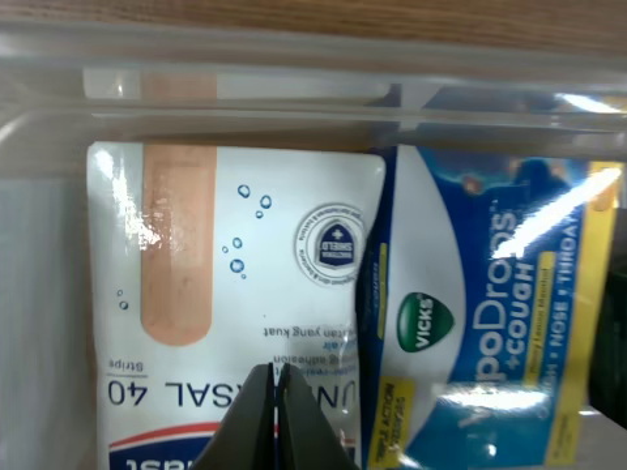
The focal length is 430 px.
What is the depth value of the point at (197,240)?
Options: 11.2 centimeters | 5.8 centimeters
11.2 centimeters
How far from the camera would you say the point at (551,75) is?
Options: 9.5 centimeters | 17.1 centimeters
17.1 centimeters
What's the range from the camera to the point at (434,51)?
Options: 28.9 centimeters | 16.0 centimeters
16.0 centimeters
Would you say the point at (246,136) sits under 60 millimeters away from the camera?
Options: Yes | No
No
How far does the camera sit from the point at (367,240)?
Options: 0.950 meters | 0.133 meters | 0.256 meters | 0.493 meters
0.133 meters
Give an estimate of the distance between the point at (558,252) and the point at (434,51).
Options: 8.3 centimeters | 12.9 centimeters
8.3 centimeters
